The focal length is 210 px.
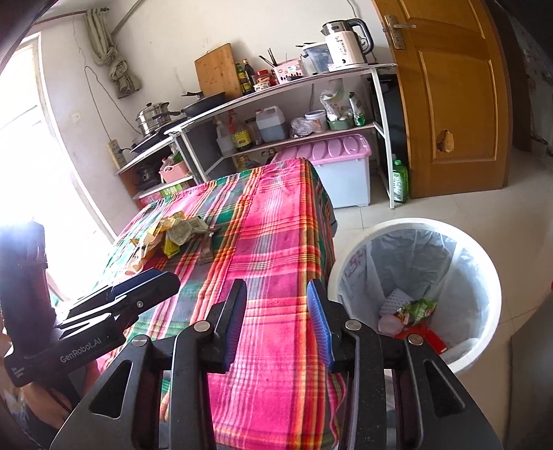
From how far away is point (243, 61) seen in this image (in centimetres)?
97.9

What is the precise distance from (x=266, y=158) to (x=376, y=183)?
2.393 ft

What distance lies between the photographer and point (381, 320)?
0.327 meters

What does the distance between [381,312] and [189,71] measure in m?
1.719

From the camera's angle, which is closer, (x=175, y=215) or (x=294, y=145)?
(x=175, y=215)

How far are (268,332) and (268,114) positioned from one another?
3.970 ft

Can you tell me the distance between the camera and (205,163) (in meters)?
1.170

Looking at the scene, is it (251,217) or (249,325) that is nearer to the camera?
(249,325)

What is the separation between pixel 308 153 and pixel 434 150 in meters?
0.682

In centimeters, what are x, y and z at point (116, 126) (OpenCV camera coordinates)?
(-121.7, -81.2, 113.6)

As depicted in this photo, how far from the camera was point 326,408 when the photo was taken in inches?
4.95

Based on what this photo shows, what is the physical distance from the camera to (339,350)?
68 millimetres

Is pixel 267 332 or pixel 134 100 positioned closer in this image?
pixel 267 332

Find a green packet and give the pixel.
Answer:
(416, 310)

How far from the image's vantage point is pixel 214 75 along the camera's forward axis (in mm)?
1064

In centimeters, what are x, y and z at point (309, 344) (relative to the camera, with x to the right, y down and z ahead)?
(3.0, 9.6, 16.4)

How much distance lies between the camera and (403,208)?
975mm

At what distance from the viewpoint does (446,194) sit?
908mm
